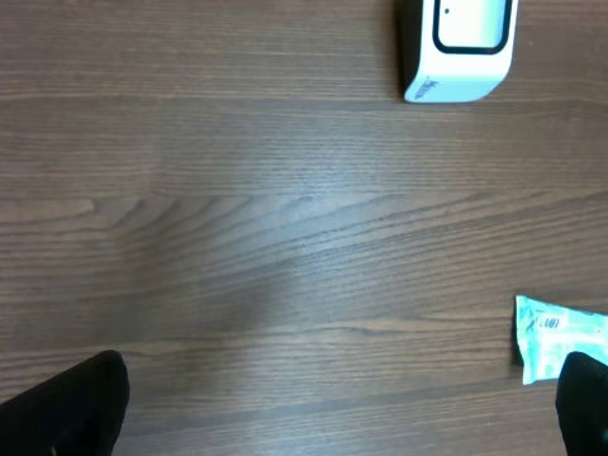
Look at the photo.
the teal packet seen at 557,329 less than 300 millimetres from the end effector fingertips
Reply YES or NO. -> NO
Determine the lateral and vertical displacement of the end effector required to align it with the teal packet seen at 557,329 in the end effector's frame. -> right by 221 millimetres; down by 199 millimetres
